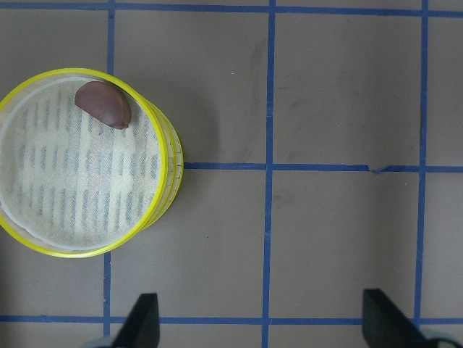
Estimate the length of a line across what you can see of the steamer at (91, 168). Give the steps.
Physical size ~ 22.0 cm
Edge pixels: (91, 69), (91, 256)
Size in the image = 256 - 69 = 187 px
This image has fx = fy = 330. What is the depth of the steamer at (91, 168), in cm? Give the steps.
Distance = focal length * physical size / size in the image = 330 * 22.0 / 187 = 38.8 cm
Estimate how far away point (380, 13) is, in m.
0.508
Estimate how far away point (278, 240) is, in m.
0.515
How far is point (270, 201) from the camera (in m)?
0.513
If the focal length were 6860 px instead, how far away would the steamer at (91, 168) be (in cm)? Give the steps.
Distance = focal length * physical size / size in the image = 6860 * 22.0 / 187 = 807.1 cm
